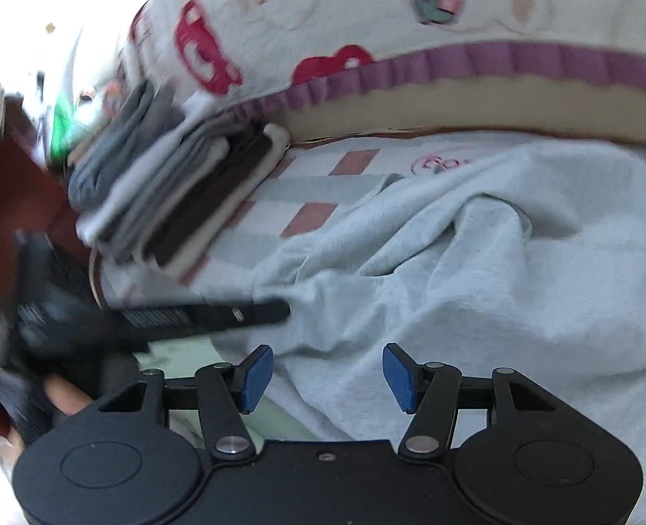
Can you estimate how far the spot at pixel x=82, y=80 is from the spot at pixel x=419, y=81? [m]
1.328m

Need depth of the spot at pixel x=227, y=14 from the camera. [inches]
18.2in

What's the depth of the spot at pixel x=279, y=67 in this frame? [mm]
521mm

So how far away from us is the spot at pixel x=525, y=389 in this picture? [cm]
7.3cm

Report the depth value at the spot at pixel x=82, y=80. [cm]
89.3cm

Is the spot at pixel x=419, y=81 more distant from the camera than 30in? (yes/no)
No

